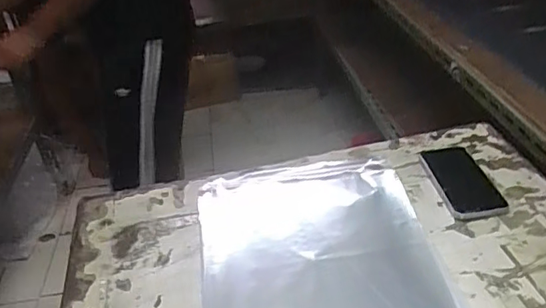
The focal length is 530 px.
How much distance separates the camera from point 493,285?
642 millimetres

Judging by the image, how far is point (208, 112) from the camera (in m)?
2.307

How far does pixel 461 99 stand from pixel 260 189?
0.930 metres

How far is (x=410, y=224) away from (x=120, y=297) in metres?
0.400

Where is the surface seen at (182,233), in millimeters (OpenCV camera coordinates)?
(-129, 114, 760)

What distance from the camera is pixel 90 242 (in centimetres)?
76.5

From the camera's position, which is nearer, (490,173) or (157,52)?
(490,173)

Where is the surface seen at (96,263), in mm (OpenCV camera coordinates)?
(-243, 150, 731)

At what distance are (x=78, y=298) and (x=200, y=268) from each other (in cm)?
16.0

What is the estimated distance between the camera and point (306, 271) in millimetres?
691

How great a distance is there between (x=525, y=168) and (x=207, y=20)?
169.6 centimetres

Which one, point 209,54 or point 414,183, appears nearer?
point 414,183

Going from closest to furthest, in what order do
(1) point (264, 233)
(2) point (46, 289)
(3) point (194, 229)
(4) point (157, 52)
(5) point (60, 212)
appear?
(3) point (194, 229)
(1) point (264, 233)
(4) point (157, 52)
(2) point (46, 289)
(5) point (60, 212)

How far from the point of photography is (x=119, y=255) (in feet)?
2.441

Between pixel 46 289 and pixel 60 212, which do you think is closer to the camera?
pixel 46 289

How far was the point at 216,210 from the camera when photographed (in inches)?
33.73

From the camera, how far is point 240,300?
2.152 ft

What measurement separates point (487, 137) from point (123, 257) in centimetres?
59.8

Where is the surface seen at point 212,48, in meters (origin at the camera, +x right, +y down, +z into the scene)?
(-0.281, -0.493, 2.481)

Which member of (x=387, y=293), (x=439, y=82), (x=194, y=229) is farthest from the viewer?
(x=439, y=82)

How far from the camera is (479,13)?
1.224 m

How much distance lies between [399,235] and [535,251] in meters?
0.170

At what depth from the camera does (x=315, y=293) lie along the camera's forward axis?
657 millimetres
